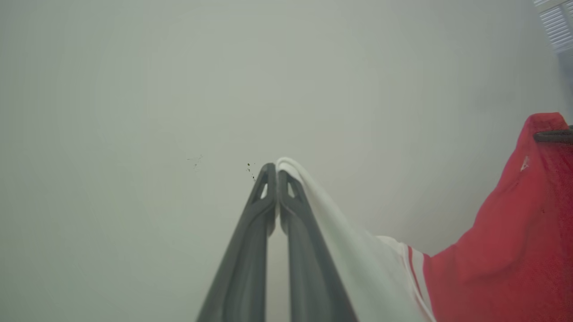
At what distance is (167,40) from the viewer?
0.392m

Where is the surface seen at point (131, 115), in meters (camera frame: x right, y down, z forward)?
(-0.270, -0.066, 0.373)

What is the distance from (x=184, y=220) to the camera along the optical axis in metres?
0.362

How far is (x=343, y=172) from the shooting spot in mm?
419

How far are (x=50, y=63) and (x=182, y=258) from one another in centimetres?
40.0

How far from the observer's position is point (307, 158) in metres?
0.412

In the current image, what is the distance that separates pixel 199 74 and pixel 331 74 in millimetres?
256

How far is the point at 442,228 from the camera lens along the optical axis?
17.17 inches

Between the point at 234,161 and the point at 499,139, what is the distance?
1.965ft

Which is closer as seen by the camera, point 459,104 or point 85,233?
point 85,233

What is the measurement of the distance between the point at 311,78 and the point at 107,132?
382 mm

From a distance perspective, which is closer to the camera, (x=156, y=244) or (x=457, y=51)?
(x=156, y=244)

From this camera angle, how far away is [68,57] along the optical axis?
352mm

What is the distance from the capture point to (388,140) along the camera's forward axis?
444 mm

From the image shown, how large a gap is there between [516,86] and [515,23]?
17.3 centimetres

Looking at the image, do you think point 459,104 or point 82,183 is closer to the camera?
point 82,183

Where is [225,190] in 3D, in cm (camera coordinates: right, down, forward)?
(-10.6, 6.4, 38.0)

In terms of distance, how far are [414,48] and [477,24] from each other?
0.655 feet

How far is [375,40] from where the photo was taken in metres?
0.472

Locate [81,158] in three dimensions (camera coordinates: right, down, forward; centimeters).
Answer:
(-34.2, 0.9, 35.0)

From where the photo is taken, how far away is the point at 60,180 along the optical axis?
33.9 cm
